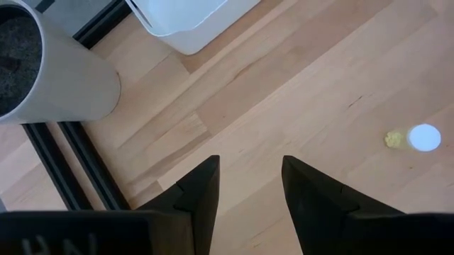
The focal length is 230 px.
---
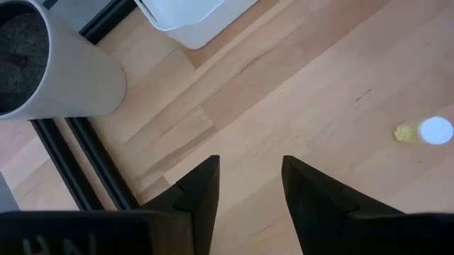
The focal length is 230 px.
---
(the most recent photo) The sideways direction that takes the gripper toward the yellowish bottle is right.
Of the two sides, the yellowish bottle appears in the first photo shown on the right.
